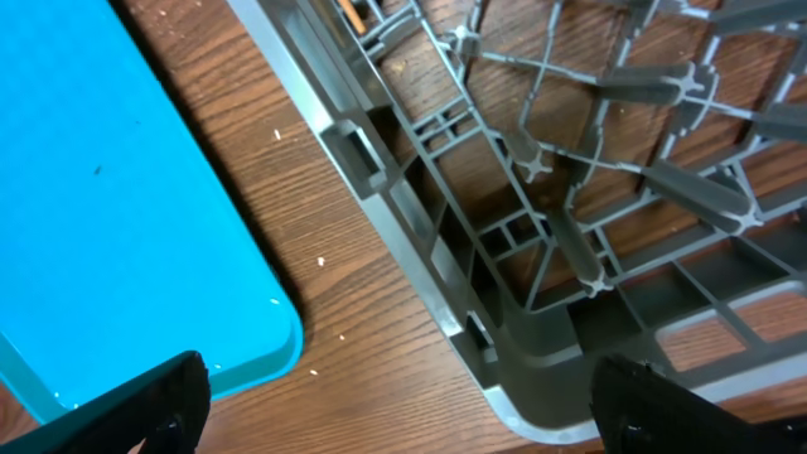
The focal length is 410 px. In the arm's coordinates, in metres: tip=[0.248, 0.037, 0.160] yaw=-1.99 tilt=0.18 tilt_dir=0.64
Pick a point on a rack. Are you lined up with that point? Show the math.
Rack: pixel (416, 215)
Where the gripper would land: (428, 256)
Error right in the picture ≈ -0.008 m
Error up in the picture ≈ 0.010 m
Picture right, in the arm's axes = (cos(yaw), sin(yaw)) = (cos(-1.99), sin(-1.99)) = (-0.407, -0.913)
Picture up, in the arm's axes = (-sin(yaw), cos(yaw)) = (0.913, -0.407)
Move = error right × picture right + error up × picture up = -0.008 × (-0.407, -0.913) + 0.010 × (0.913, -0.407) = (0.012, 0.003) m
Target = tip + move = (0.248, 0.037) + (0.012, 0.003) = (0.260, 0.040) m
Distance to move = √(0.012² + 0.003²) = 0.012 m
Lined up (within 0.02 m)? 0.012 < 0.02, so yes
